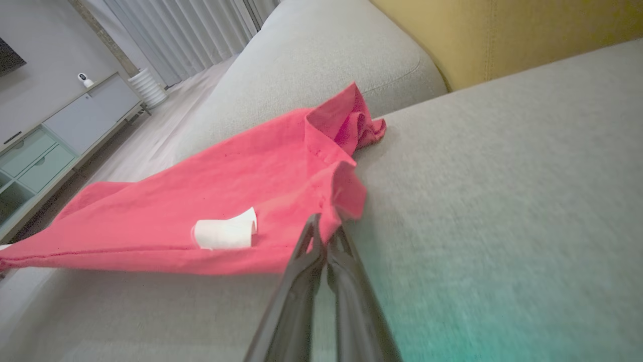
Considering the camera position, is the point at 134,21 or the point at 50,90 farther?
the point at 134,21

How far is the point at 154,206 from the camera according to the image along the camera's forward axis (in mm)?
200

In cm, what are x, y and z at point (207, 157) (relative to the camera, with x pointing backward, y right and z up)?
(-21.7, -10.1, 3.9)

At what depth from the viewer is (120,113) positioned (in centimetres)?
233.2

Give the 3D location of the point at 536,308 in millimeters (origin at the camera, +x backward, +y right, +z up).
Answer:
(-96, 86, -43)

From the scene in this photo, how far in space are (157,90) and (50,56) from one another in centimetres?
94.6

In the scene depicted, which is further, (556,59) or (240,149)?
(556,59)

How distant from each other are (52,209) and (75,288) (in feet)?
7.681

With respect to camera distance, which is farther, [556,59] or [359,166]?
[556,59]

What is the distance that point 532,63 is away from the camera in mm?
305

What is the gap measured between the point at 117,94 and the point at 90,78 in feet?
1.625

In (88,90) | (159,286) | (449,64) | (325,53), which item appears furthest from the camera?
(88,90)

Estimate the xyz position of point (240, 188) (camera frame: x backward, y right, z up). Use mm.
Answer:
(-193, -63, 10)

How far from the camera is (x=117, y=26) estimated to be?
2.927 meters

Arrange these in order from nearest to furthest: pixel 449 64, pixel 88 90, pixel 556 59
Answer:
pixel 556 59
pixel 449 64
pixel 88 90

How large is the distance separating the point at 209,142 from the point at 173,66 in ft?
12.629

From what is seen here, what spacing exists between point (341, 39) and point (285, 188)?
496 millimetres

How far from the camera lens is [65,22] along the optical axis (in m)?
2.303

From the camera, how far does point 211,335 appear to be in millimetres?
142

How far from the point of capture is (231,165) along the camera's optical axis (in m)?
0.212

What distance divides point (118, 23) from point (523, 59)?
14.346 ft

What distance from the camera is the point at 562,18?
0.867 feet

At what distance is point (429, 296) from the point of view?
113 mm
